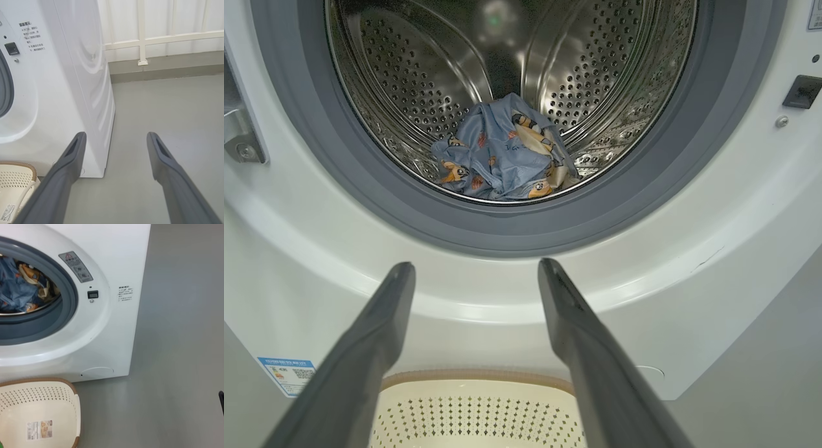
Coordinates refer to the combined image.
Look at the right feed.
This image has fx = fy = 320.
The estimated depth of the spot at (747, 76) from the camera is 21.3 centimetres.
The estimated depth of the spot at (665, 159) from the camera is 26.0 centimetres.
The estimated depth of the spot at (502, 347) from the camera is 36.5 centimetres.
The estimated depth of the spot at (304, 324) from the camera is 30.7 centimetres.
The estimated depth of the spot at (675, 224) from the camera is 29.3 centimetres.
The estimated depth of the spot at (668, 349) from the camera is 40.1 centimetres.
